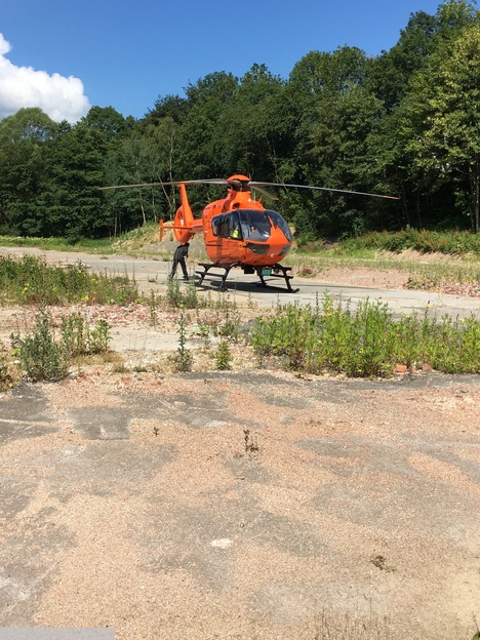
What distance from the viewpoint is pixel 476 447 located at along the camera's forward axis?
4.91 m

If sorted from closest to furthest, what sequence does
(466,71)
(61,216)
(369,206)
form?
(466,71)
(369,206)
(61,216)

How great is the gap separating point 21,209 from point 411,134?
53910 millimetres

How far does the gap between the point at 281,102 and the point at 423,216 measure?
17.8 meters

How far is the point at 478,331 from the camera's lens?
26.5ft

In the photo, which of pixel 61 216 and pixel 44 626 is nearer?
pixel 44 626

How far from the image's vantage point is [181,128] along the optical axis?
2507 inches

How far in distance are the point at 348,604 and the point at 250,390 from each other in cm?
353

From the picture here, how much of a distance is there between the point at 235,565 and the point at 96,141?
72482 mm

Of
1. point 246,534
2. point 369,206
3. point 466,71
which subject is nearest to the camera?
point 246,534

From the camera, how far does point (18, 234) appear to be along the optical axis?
74.9m

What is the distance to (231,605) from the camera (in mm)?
2917

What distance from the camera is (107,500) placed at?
12.8 feet

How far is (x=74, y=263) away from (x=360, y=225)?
23501 millimetres

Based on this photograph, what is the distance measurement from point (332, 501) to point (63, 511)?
1.78 metres

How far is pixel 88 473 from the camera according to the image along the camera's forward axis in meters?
4.27

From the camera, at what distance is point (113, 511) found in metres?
3.75

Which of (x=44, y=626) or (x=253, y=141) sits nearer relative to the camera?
(x=44, y=626)

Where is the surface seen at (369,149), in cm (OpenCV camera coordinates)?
(984, -1299, 4292)

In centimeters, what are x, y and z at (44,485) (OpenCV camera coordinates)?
(-138, 116, 407)

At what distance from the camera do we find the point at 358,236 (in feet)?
143

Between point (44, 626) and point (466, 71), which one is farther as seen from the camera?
point (466, 71)

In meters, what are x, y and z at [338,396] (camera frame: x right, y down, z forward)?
(1.07, 0.82, 6.31)
